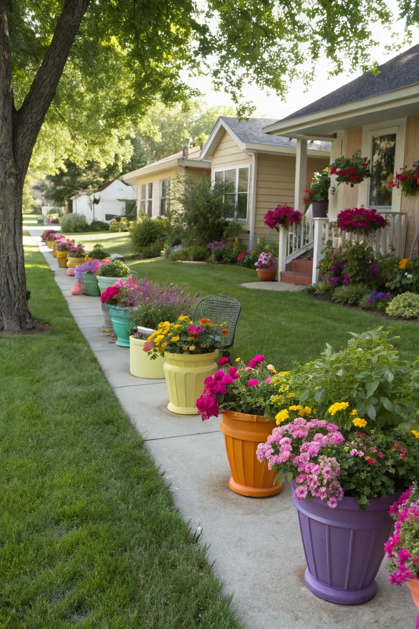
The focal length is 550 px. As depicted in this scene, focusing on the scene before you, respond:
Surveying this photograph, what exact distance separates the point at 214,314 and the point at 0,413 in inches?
99.2

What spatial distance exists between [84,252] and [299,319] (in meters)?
9.13

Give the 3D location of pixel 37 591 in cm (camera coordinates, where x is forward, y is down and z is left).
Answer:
(239, 120, 75)

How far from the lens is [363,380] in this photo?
2.55 meters

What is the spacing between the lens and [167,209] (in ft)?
70.6

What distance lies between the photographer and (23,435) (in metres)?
4.04

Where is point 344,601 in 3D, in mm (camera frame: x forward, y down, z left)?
(2426, 1267, -597)

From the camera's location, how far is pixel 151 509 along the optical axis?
10.1ft

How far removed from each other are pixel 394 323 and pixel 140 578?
5708 millimetres

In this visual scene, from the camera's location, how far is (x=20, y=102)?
1106 cm

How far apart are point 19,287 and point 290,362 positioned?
12.5ft

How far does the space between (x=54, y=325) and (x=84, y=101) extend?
692cm

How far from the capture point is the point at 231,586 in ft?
8.30

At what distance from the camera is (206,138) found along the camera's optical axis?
1745 inches

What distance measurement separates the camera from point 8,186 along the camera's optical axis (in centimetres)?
695

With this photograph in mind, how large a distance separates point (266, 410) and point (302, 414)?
412 mm

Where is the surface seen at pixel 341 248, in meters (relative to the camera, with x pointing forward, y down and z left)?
(9.74, -1.17, -2.34)

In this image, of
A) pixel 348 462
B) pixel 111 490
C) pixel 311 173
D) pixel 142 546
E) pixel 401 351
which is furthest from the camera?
pixel 311 173

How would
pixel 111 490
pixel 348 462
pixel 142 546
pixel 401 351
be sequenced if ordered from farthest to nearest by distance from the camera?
pixel 401 351
pixel 111 490
pixel 142 546
pixel 348 462

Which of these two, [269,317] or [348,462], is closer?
[348,462]

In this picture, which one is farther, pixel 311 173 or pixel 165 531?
pixel 311 173

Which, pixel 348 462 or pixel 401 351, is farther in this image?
pixel 401 351

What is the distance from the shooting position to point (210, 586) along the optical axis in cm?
245
